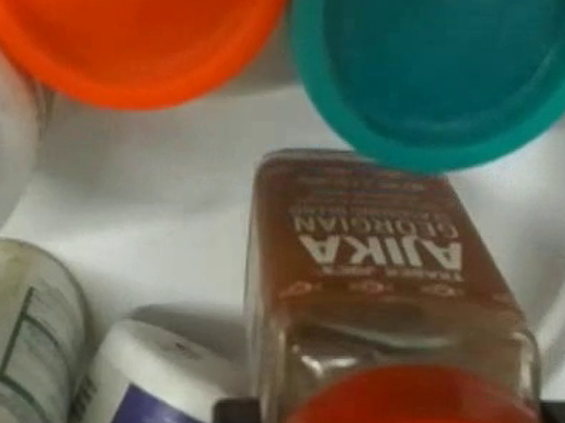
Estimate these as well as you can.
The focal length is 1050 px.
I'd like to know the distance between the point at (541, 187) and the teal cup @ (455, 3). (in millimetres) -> 77 millimetres
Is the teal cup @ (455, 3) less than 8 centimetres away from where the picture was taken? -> Nope
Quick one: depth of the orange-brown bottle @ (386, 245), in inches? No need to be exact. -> 7 inches
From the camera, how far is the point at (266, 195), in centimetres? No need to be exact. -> 20 centimetres
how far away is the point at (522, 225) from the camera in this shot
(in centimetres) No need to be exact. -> 24 centimetres
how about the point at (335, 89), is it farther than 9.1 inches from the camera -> Nope
